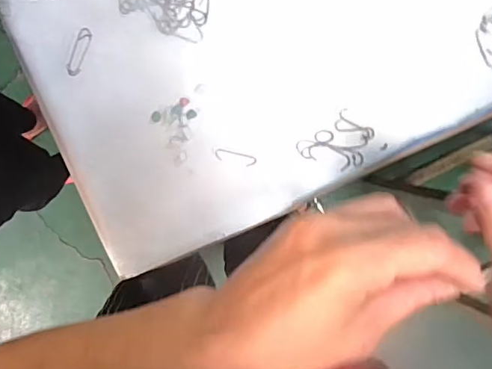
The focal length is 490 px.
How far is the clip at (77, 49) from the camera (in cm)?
48.3
